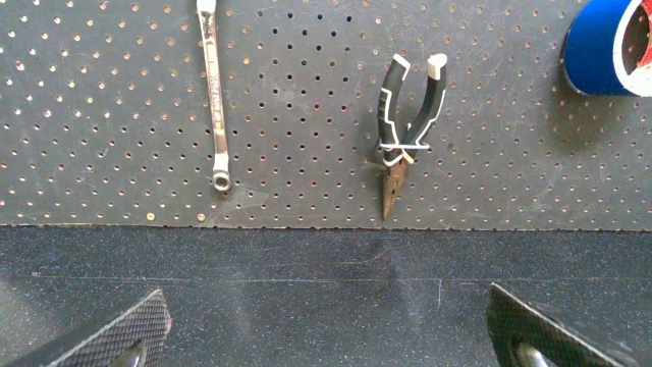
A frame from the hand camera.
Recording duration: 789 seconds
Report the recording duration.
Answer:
The recording duration is 789 seconds.
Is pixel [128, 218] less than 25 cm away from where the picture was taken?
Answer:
No.
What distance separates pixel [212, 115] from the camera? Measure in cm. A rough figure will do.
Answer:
I'd say 30 cm.
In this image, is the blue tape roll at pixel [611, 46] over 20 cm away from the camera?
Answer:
Yes.
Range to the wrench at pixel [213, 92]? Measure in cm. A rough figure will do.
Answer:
I'd say 29 cm.
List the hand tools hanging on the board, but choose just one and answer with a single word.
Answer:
Pliers
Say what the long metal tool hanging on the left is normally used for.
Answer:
Turning nuts and bolts
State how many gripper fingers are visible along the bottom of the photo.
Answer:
Two gripper fingers
